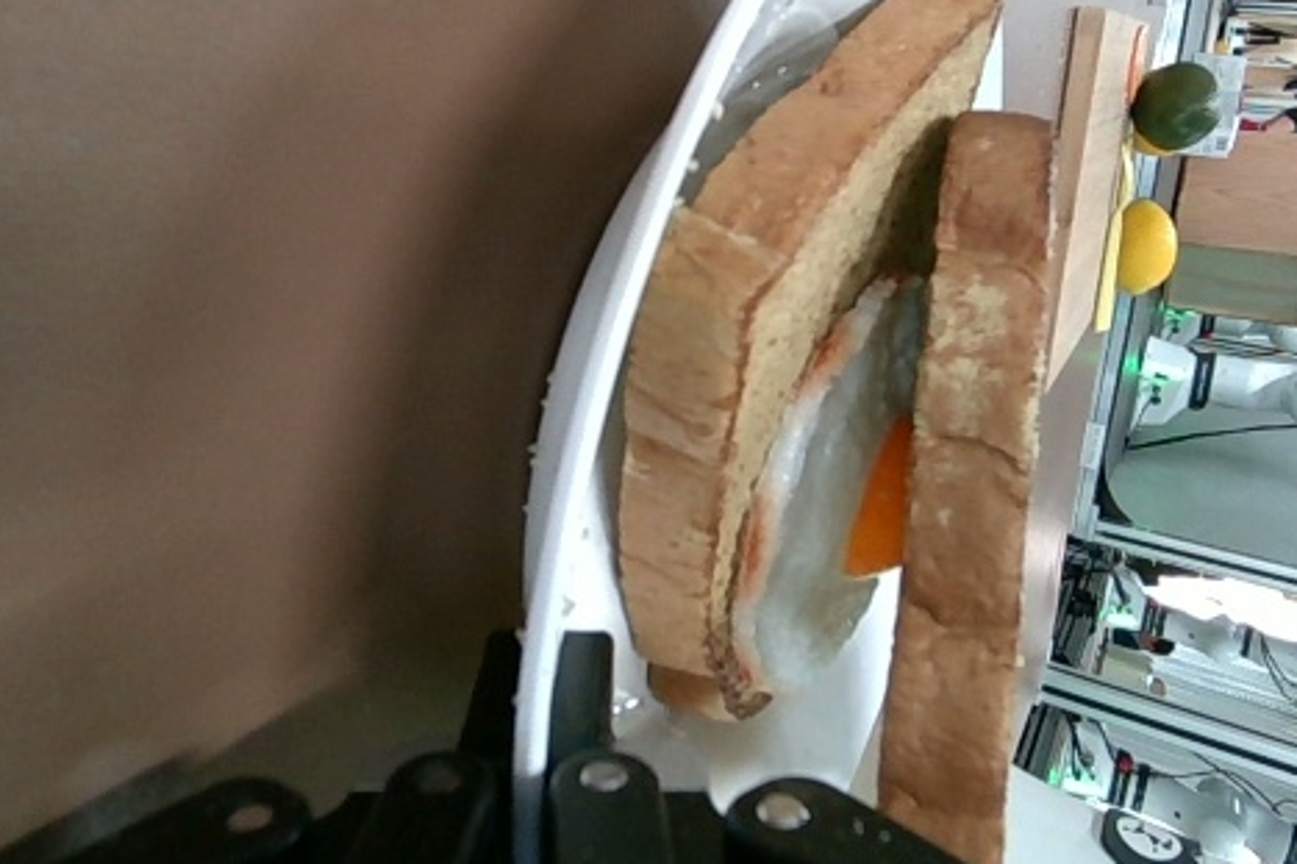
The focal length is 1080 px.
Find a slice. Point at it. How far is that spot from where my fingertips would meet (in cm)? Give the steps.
Where the fingertips would meet: pixel (547, 694), depth ≈ 16.4 cm
Slice: pixel (954, 670), depth ≈ 15.8 cm
Forward = object depth - fingertip depth = 15.8 - 16.4 = -0.6 cm
Right of the fingertips ≈ 6.0 cm
Down from the fingertips ≈ -0.6 cm
Total distance = √(forward² + right² + down²) = √((-0.6)² + 6.0² + (-0.6)²) = 6.1 cm
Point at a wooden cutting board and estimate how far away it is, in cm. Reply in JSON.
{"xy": [1109, 40], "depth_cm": 67.0}
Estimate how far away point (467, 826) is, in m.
0.109
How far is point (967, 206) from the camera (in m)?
0.178
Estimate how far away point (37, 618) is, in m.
0.099
